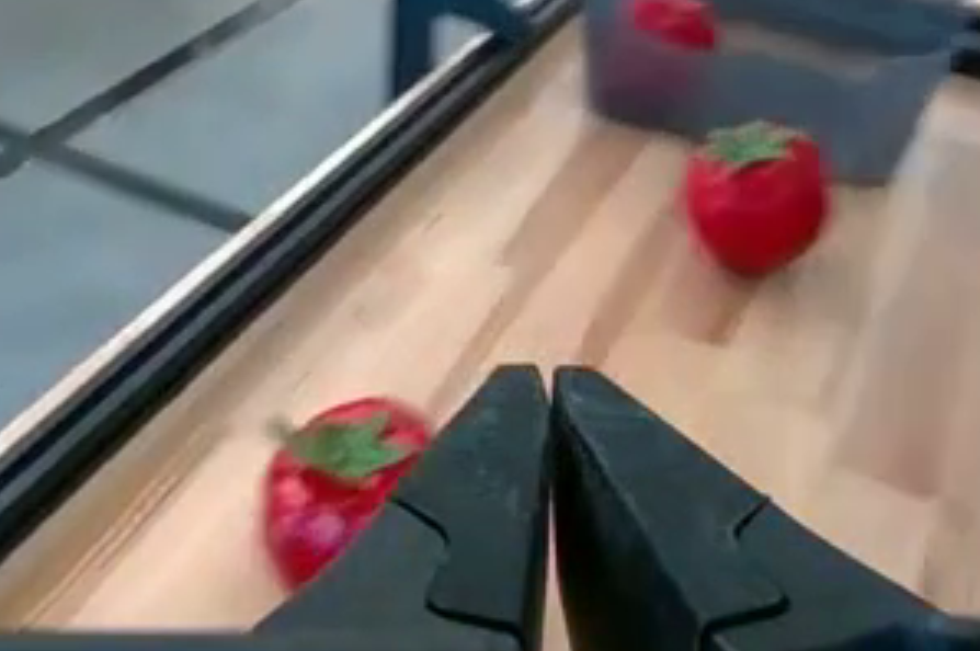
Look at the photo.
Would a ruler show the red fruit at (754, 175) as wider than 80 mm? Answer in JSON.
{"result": false}

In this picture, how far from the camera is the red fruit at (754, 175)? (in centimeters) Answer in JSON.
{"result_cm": 46.8}

